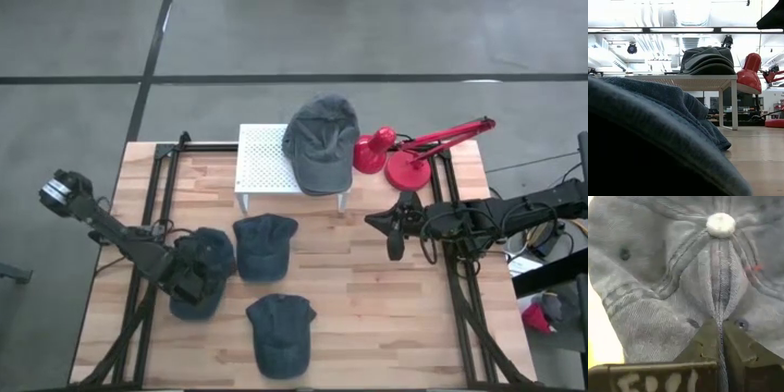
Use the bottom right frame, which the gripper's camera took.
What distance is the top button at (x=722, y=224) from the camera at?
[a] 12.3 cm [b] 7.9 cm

a

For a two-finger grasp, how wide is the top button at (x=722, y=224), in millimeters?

21 mm

